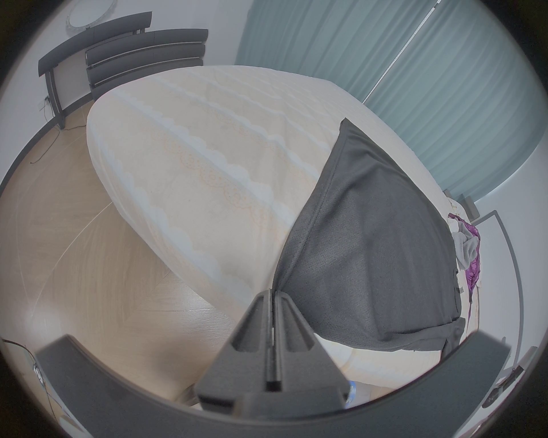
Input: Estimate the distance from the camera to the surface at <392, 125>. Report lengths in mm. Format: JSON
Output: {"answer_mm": 1019}
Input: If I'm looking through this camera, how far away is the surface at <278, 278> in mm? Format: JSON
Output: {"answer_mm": 105}
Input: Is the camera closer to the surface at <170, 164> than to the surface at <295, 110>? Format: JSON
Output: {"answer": true}
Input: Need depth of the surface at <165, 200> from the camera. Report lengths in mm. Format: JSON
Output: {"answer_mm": 106}
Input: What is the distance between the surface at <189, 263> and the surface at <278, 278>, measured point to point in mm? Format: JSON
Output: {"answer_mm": 70}
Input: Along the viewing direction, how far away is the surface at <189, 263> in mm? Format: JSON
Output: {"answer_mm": 103}
